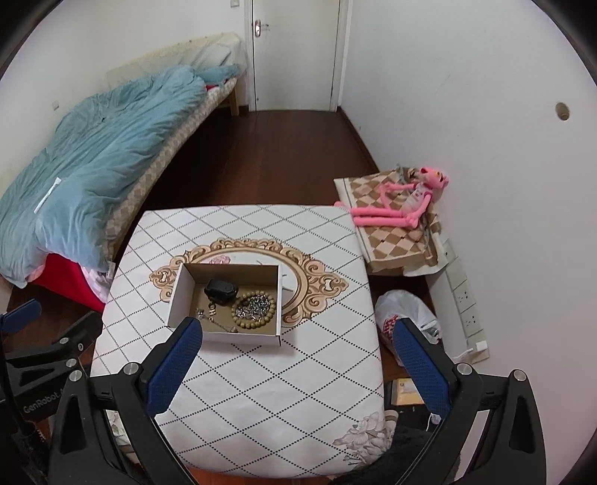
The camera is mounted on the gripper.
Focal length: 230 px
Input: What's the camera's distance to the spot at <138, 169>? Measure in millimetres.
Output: Its depth is about 612 millimetres.
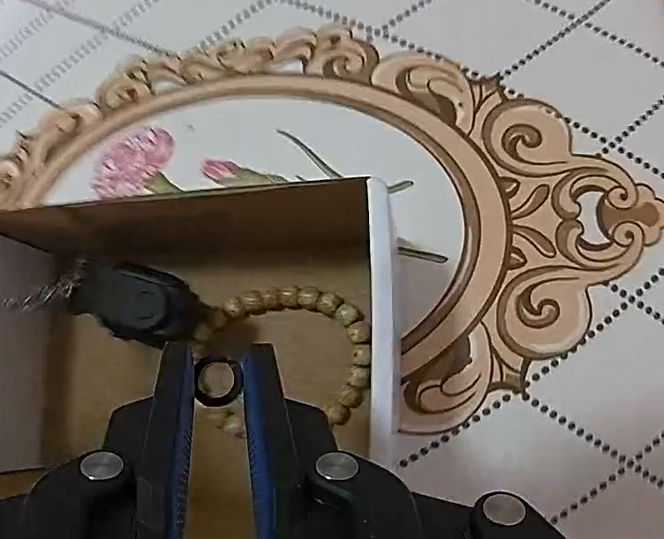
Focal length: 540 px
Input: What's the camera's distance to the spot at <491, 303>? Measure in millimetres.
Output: Its depth is about 218 millimetres.
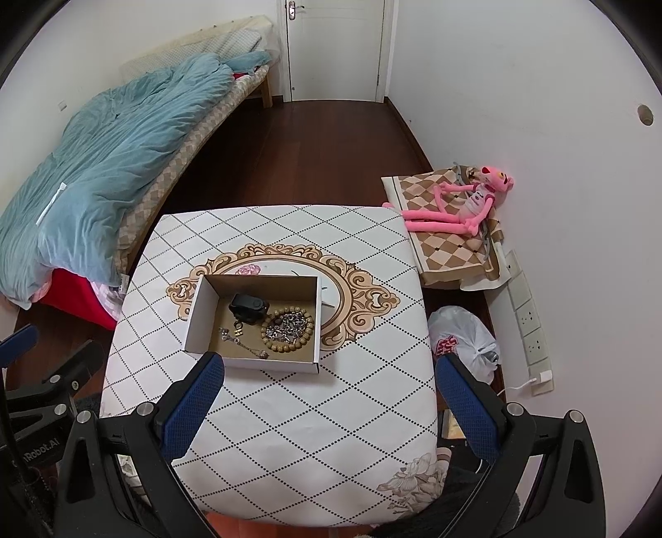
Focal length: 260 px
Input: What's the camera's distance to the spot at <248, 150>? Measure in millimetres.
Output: Its depth is about 1443 millimetres.
